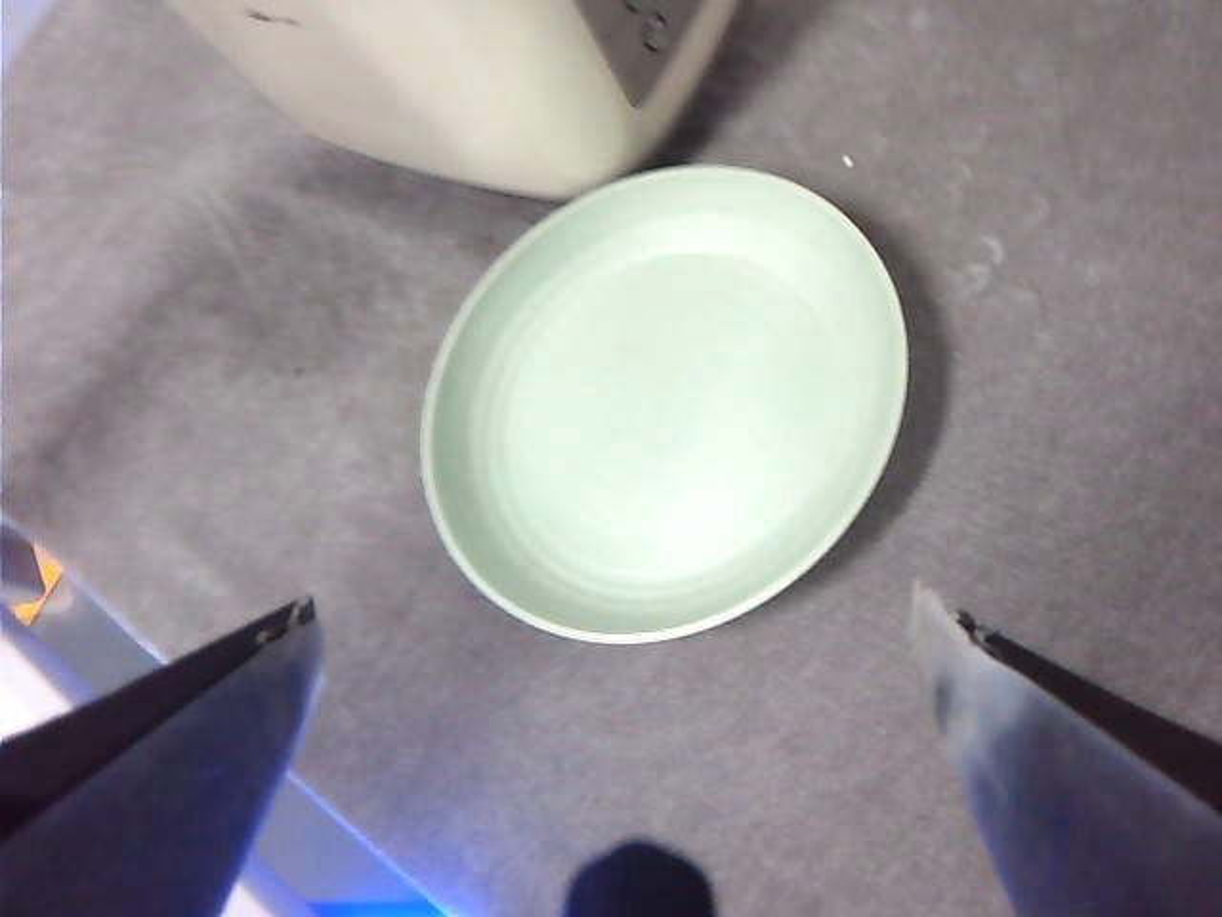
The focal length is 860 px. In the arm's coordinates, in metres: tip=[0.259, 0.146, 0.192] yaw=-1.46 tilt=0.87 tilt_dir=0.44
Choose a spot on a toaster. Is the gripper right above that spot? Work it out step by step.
Toaster: pixel (524, 96)
Where the gripper would land: (814, 748)
Offset right in the image ~ -0.076 m
Offset up in the image ~ 0.232 m
Image right, in the arm's axes = (cos(yaw), sin(yaw)) = (cos(-1.46), sin(-1.46)) = (0.111, -0.994)
Image up, in the arm's axes = (-sin(yaw), cos(yaw)) = (0.994, 0.111)
Move = offset right * image right + offset up * image up = -0.076 * (0.111, -0.994) + 0.232 * (0.994, 0.111) = (0.222, 0.101) m
Target = tip + move = (0.259, 0.146) + (0.222, 0.101) = (0.481, 0.247) m
Length of the move = sqrt(0.222**2 + 0.101**2) = 0.244 m
Lined up (within 0.02 m)? 0.244 >= 0.02, so no
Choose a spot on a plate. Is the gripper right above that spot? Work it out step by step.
Plate: pixel (663, 402)
Where the gripper would land: (814, 748)
Offset right in the image ~ -0.048 m
Offset up in the image ~ 0.136 m
Image right, in the arm's axes = (cos(yaw), sin(yaw)) = (cos(-1.46), sin(-1.46)) = (0.111, -0.994)
Image up, in the arm's axes = (-sin(yaw), cos(yaw)) = (0.994, 0.111)
Move = offset right * image right + offset up * image up = -0.048 * (0.111, -0.994) + 0.136 * (0.994, 0.111) = (0.130, 0.063) m
Target = tip + move = (0.259, 0.146) + (0.130, 0.063) = (0.389, 0.209) m
Length of the move = sqrt(0.130**2 + 0.063**2) = 0.144 m
Lined up (within 0.02 m)? 0.144 >= 0.02, so no
